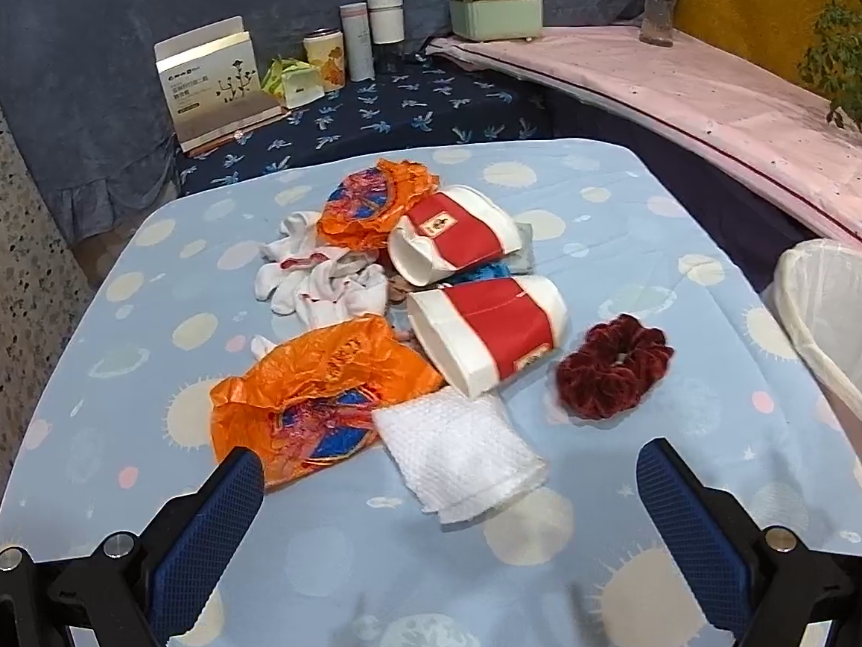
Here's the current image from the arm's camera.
In the picture, would the dark red scrunchie be moved right or left to get to the folded white napkin near (457, 452)?
a: right
b: left
=> b
I'm curious, is the folded white napkin near (457, 452) narrower than 40 mm?
a: Yes
b: No
=> b
